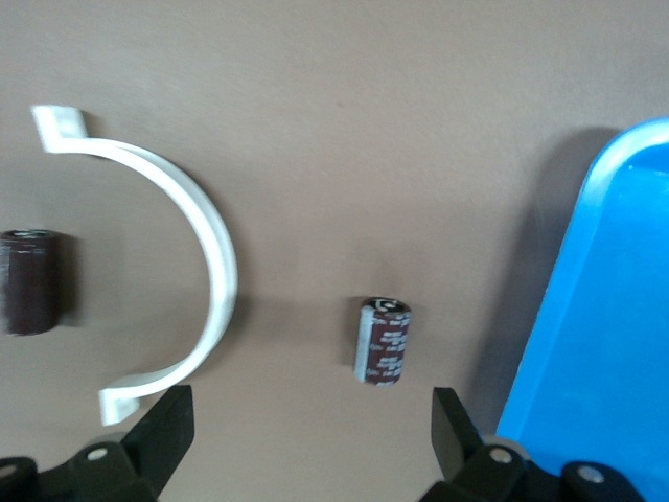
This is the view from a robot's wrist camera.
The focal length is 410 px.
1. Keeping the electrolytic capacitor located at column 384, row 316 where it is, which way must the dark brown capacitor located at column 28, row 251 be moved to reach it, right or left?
Right.
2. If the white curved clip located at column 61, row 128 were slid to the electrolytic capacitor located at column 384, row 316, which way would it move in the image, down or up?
Down.
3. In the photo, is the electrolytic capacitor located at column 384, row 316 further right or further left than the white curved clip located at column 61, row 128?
Right.
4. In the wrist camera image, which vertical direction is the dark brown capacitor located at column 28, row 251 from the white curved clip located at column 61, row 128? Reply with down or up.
Down.
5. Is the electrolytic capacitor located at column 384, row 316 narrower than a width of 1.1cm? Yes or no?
No.
